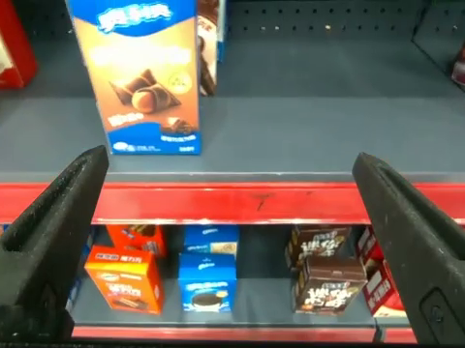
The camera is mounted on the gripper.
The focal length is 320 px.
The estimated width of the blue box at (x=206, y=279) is 10 cm.
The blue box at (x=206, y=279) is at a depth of 55 cm.
